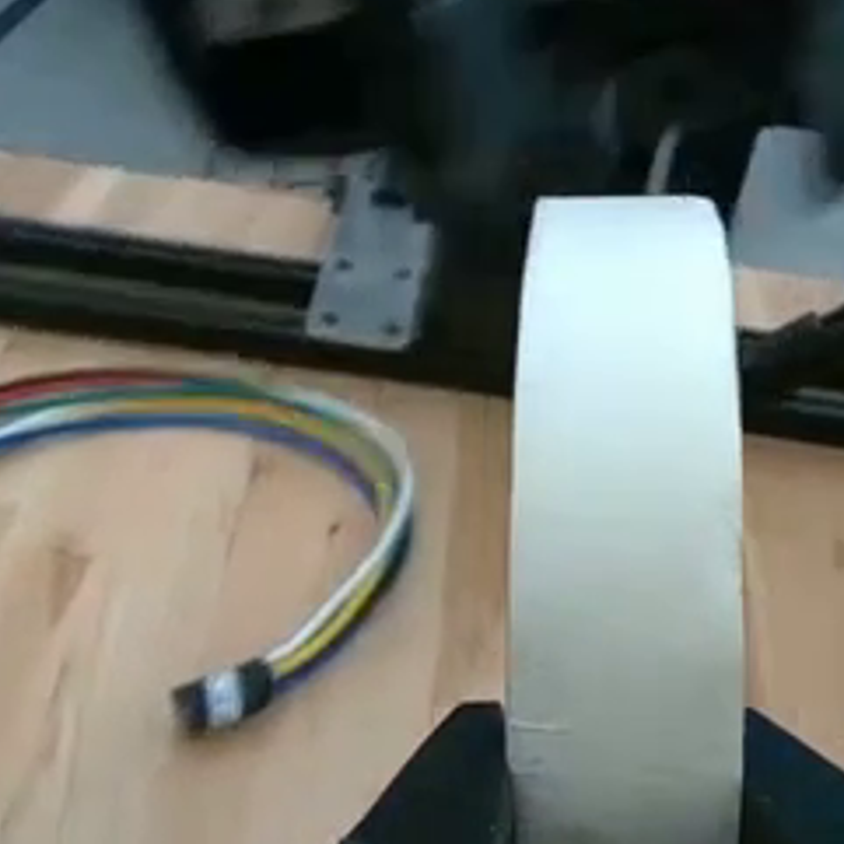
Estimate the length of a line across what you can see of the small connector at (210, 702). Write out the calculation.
True span ~ 3.3 cm
Edges: (177, 714), (270, 683)
Span in pixels = sqrt((270 - 177)**2 + (714 - 683)**2) = 98 px
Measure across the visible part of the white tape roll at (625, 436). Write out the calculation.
True span ~ 1.8 cm
Edges: (509, 642), (740, 642)
Span in pixels = 740 - 509 = 231 px
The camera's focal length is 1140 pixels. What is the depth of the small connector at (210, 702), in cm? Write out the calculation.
Distance from the camera = focal length * true span / span in pixels = 1140 * 3.3 / 98 = 38.4 cm
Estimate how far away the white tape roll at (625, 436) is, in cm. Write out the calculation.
Distance from the camera = focal length * true span / span in pixels = 1140 * 1.8 / 231 = 8.9 cm
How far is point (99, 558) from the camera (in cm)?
45.8
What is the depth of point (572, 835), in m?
0.09
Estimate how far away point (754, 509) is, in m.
0.55
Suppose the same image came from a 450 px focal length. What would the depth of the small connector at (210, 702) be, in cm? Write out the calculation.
Distance from the camera = focal length * true span / span in pixels = 450 * 3.3 / 98 = 15.2 cm
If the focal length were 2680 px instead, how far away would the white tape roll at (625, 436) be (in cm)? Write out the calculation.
Distance from the camera = focal length * true span / span in pixels = 2680 * 1.8 / 231 = 20.9 cm
